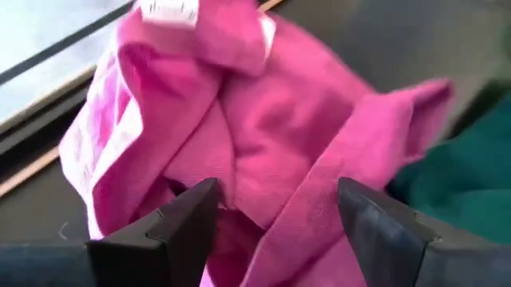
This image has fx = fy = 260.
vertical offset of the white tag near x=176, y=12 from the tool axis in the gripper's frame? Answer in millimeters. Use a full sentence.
The up/down offset of the white tag near x=176, y=12 from the tool axis, in the gripper's own frame, is 70 mm up.
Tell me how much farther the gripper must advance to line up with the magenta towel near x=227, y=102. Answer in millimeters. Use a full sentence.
Depth-wise, along the approach, the magenta towel near x=227, y=102 lies in front of the fingers by 22 mm.
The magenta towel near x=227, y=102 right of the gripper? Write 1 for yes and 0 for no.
0
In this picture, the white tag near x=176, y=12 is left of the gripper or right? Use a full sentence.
For alignment with the white tag near x=176, y=12, the direction of travel is left.
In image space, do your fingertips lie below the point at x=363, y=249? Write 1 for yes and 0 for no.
0.
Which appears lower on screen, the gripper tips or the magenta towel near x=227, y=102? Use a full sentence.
In the image, the gripper tips appear lower than the magenta towel near x=227, y=102.
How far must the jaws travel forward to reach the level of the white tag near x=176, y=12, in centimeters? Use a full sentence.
The gripper's remaining advance to be level with the white tag near x=176, y=12 is 1.5 cm.
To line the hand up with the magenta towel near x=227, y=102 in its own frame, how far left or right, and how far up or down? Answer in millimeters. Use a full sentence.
Aligning the claw with the magenta towel near x=227, y=102 in the gripper's frame takes 24 mm to the left and 33 mm up.
